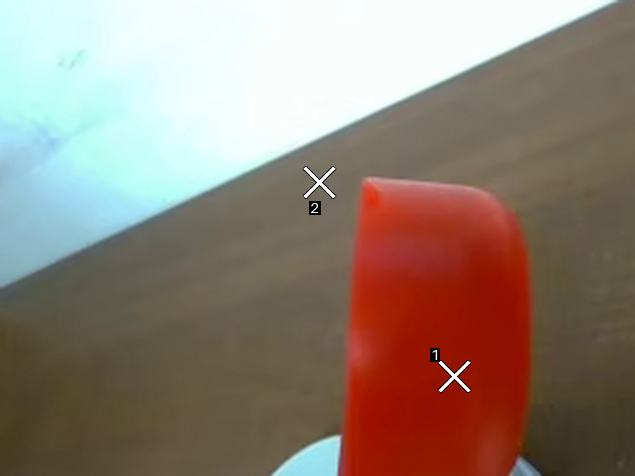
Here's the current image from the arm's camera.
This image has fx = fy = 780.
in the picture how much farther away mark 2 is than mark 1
about 53.2 centimetres
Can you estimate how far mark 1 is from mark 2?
about 53.5 centimetres
